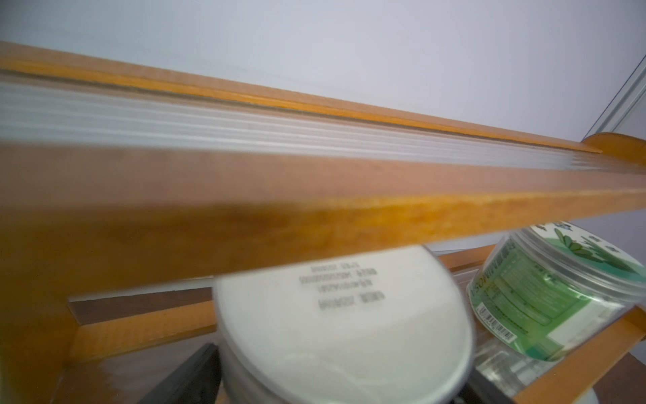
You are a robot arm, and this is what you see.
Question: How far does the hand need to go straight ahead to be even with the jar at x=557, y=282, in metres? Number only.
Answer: 0.060

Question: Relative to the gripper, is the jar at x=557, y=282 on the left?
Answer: nope

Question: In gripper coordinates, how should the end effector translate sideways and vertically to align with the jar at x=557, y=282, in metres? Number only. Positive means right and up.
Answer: [0.164, -0.020]

